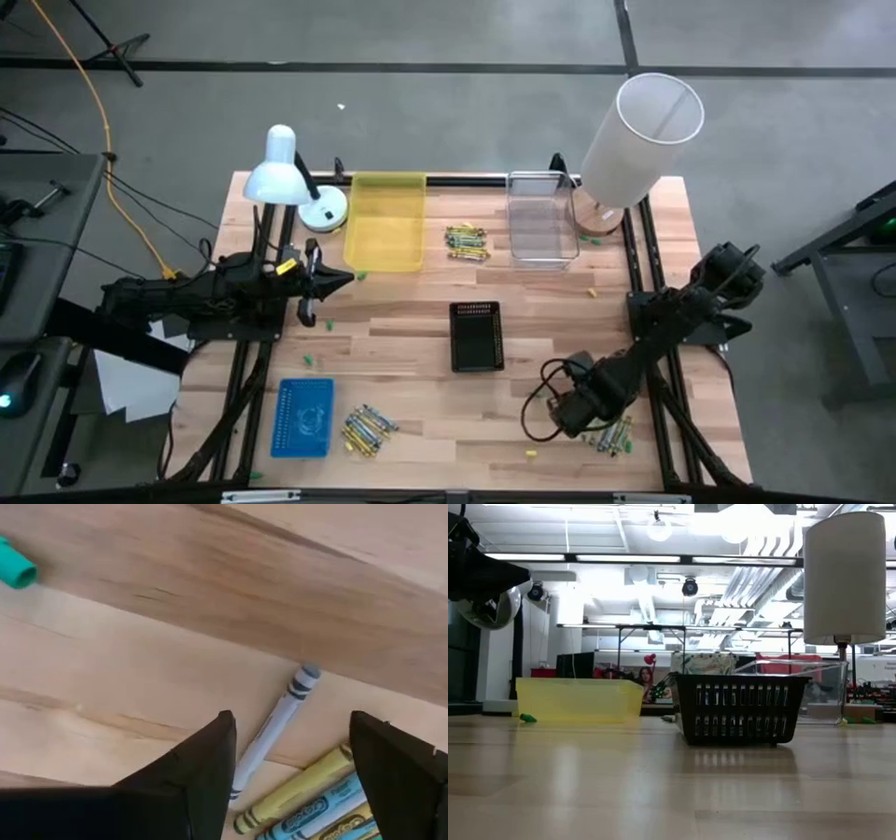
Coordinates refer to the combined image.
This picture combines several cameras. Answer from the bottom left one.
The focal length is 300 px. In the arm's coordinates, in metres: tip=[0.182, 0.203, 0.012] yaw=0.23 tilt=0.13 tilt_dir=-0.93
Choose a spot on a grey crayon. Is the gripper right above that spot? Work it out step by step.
Grey crayon: at (274, 726)
Going straight down, the gripper lands at: (291, 691)
Offset right in the image ≈ -0.007 m
Offset up in the image ≈ -0.018 m
Image right, in the arm's axes = (cos(yaw), sin(yaw)) = (cos(0.23), sin(0.23)) = (0.974, 0.228)
Image up, in the arm's axes = (-sin(yaw), cos(yaw)) = (-0.228, 0.974)
Move = offset right × image right + offset up × image up = -0.007 × (0.974, 0.228) + (-0.018) × (-0.228, 0.974) = (-0.003, -0.019) m
Goal = tip + move = (0.182, 0.203) + (-0.003, -0.019) = (0.179, 0.184) m
Distance to move = √((-0.003)² + (-0.019)²) = 0.019 m
Lined up (within 0.02 m)? 0.019 < 0.02, so yes
